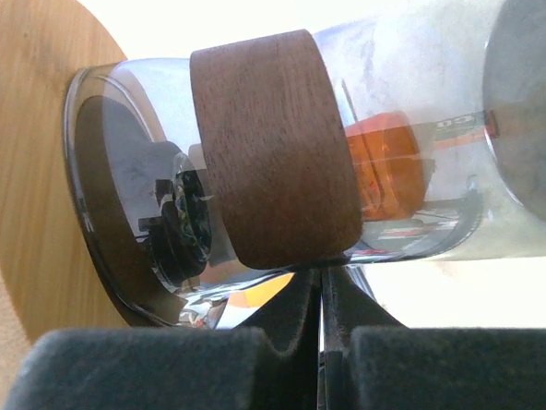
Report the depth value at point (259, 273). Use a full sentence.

Point (259, 273) lies at roughly 10.4 cm from the camera.

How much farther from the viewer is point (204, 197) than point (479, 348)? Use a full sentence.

In this image, point (204, 197) is behind point (479, 348) by roughly 6.7 cm.

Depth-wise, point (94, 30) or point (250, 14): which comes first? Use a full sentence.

From the camera's viewpoint, the closer of point (94, 30) and point (250, 14) is point (94, 30).

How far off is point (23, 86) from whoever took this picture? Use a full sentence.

In this image, the depth of point (23, 86) is roughly 8.6 cm.

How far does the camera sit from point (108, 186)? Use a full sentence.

Seen from the camera, point (108, 186) lies at a depth of 9.7 cm.

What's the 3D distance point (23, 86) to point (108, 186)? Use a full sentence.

A string stretched from point (23, 86) to point (108, 186) would measure 2.5 cm.

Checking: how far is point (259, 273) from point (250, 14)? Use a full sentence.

The distance separating point (259, 273) and point (250, 14) is roughly 59.2 cm.

